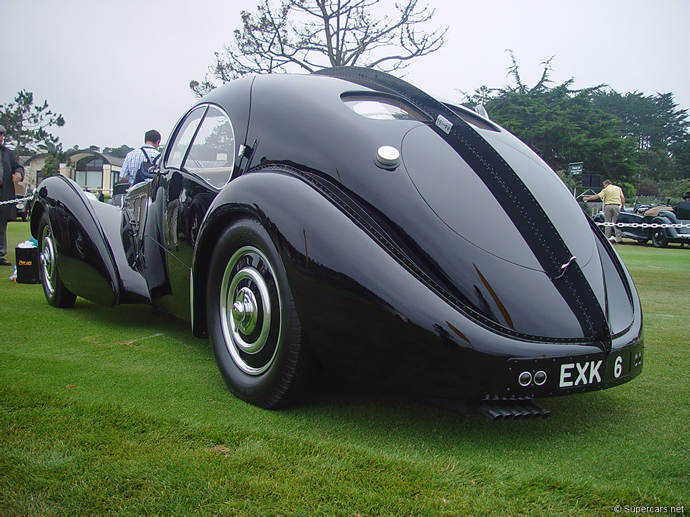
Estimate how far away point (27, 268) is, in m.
5.699
